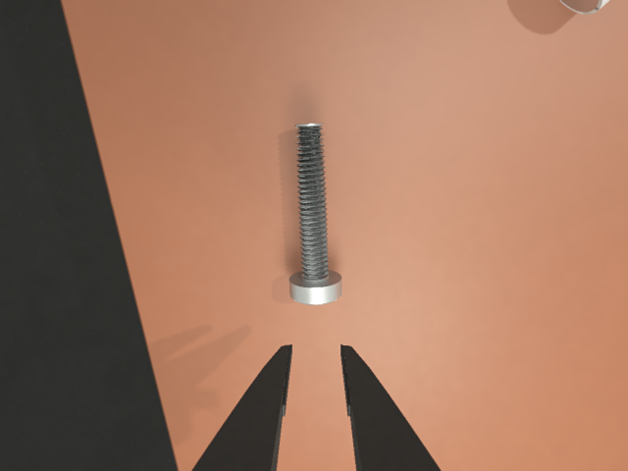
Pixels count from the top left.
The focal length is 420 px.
Report the depth value at the surface at 27,47. Give it in inches. Number only.
=> 44.3
Report the depth value at the surface at 353,135. Give it in inches. Number only.
=> 9.1
Report the depth value at the surface at 394,94. Give it in inches. Number only.
=> 8.9
Report the depth value at the bolt at 313,225. Give it in inches. Number only.
=> 8.9
Report the depth value at the surface at 333,211. Give it in inches. Number only.
=> 9.6
Report the depth value at the surface at 450,333. Give it in inches. Number only.
=> 10.2
